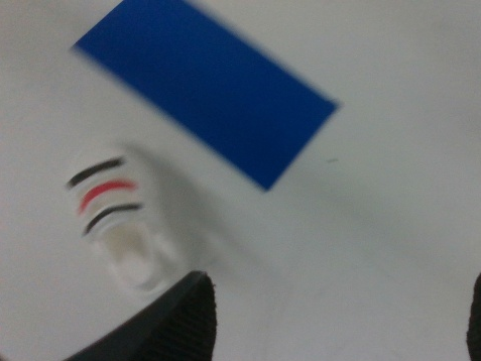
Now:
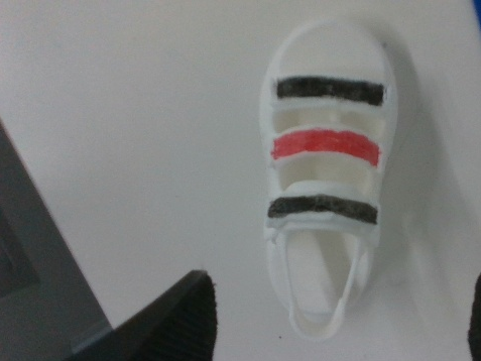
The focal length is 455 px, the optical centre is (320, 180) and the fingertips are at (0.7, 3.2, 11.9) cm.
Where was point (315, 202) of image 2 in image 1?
[101, 214]
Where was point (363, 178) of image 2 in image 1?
[127, 196]
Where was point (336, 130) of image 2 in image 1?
[104, 183]
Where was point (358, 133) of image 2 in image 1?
[116, 180]
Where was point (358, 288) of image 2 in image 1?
[170, 260]
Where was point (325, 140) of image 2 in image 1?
[99, 189]
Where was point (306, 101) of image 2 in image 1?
[86, 180]
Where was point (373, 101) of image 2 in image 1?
[116, 164]
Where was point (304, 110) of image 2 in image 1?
[87, 185]
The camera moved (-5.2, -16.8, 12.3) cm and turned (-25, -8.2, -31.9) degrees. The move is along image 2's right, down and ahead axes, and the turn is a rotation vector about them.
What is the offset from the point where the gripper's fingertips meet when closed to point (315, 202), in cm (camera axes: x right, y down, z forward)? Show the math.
Match in image 1: (101, 214)
Lens distortion: small
Corrected for the turn = (101, 214) rotated by (25, 8.2, 31.9) degrees = (226, -93)
Shift in y = -93 - 202 = -295 px
Pixels from centre = -93 - 180 = -273 px
Depth = (focal length * move down - pixels from centre * move ahead) / shift = (455 * (-16.8) - (-273) * 12.3) / (-295) = (-7644 - (-3357.9)) / (-295) = -4286.1 / (-295) = 14.5 cm
Right of the camera = (x - centre x) * depth / focal length = (315 - 320) * 14.5 / 455 = -0.2 cm
Down from the camera = (y - centre y) * depth / focal length = (202 - 180) * 14.5 / 455 = 0.7 cm
Offset = (right, down, depth) - fingertips = (-0.2, 0.7, 14.5) - (0.7, 3.2, 11.9) = (-0.9, -2.5, 2.6) cm
Is that point where the fingertips would close? no
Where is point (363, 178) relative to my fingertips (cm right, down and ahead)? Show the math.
Match in image 1: (127, 196)
Lens distortion: small
Corrected for the turn = (127, 196) rotated by (25, 8.2, 31.9) degrees = (257, -98)
Shift in y = -98 - 178 = -276 px
Pixels from centre = -98 - 180 = -278 px
Depth = (focal length * move down - pixels from centre * move ahead) / shift = (455 * (-16.8) - (-278) * 12.3) / (-276) = (-7644 - (-3419.4)) / (-276) = -4224.6 / (-276) = 15.3 cm
Right of the camera = (x - centre x) * depth / focal length = (363 - 320) * 15.3 / 455 = 1.4 cm
Down from the camera = (y - centre y) * depth / focal length = (178 - 180) * 15.3 / 455 = -0.1 cm
Offset = (right, down, depth) - fingertips = (1.4, -0.1, 15.3) - (0.7, 3.2, 11.9) = (0.7, -3.3, 3.4) cm
Is that point where the fingertips would close? no
